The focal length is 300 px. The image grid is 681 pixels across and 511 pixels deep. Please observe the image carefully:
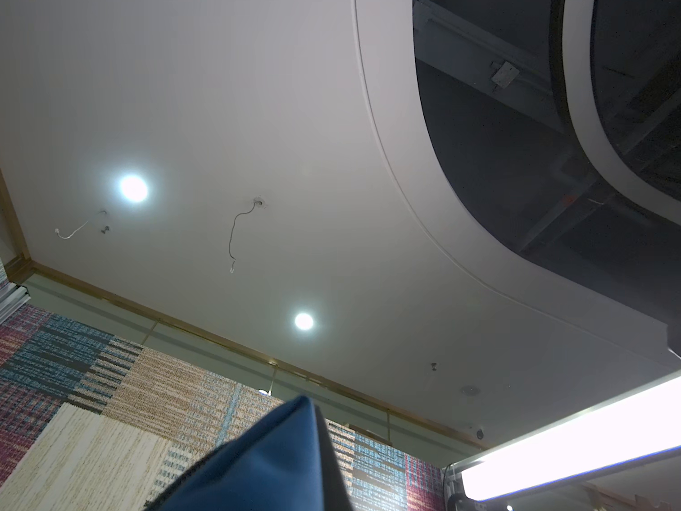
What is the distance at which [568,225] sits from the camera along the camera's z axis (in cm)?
201.3

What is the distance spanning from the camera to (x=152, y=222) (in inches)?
73.11

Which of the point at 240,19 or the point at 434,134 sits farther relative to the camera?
the point at 434,134

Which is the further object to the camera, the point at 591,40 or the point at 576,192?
the point at 576,192

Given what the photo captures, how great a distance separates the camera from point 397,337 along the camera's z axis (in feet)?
7.428

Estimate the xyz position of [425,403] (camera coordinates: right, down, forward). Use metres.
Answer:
(0.708, 1.187, 2.742)

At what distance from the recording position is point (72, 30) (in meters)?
1.224

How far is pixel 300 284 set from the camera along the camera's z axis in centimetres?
204.3

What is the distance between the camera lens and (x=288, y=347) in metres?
2.499

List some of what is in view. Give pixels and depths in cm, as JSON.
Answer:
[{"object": "ceiling", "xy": [194, 104], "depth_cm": 138.2}, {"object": "jacket", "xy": [265, 478], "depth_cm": 7.0}]

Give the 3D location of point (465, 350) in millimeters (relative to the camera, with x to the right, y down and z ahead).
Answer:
(862, 625, 2266)

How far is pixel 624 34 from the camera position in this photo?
1.843 meters

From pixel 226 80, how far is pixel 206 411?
1.288 meters

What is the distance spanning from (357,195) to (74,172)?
68.17 inches

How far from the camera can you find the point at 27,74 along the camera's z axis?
1357mm

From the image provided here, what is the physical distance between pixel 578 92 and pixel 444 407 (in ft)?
7.652

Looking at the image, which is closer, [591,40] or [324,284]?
[591,40]

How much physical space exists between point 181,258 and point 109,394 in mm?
1662
